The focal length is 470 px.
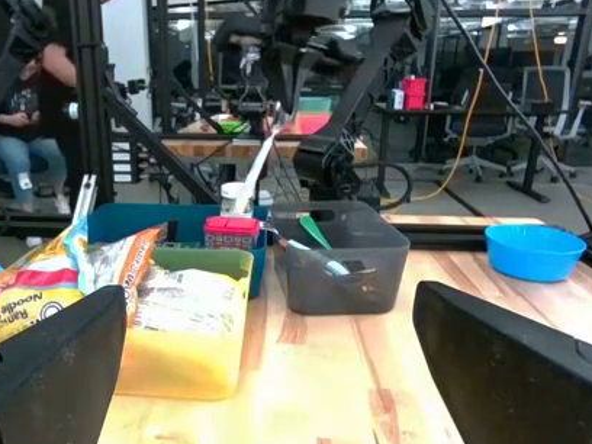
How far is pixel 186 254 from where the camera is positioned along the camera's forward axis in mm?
529

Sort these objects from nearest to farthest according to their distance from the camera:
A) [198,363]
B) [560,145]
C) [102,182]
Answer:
[198,363], [102,182], [560,145]

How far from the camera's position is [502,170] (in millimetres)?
4436

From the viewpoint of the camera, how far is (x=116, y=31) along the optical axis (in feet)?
9.724

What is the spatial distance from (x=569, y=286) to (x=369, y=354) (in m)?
0.332

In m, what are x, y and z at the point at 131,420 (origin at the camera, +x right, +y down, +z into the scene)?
(-0.130, 0.156, 0.356)

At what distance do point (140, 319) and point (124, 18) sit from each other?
3100mm

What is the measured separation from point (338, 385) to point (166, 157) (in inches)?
18.03

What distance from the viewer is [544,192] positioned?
13.225 feet

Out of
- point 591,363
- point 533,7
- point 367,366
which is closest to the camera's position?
point 591,363

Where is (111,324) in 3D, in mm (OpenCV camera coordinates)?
(-37, 20, 90)

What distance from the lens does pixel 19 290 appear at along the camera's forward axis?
0.350 meters

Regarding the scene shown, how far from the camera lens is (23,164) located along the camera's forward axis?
9.729ft

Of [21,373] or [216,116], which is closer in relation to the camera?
[21,373]

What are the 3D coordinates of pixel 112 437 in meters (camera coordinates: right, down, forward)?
(-0.138, 0.162, 0.338)

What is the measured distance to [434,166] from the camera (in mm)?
4315

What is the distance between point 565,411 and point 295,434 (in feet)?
1.034

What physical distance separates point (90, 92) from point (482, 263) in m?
0.624

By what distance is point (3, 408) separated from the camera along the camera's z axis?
56 millimetres

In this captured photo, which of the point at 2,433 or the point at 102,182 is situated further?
the point at 102,182

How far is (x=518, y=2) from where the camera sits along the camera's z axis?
3884 mm

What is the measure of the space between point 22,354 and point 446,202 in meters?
3.739

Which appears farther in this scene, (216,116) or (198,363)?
(216,116)
